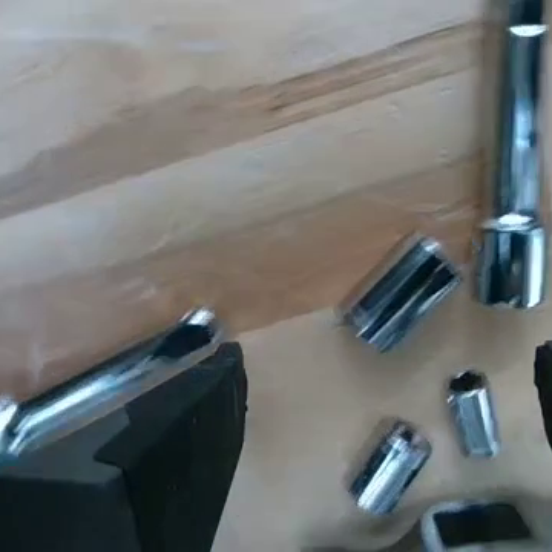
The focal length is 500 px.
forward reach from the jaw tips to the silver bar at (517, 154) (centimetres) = 1.7
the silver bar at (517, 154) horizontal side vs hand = right
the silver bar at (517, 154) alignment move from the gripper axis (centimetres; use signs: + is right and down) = 2.7, -4.3
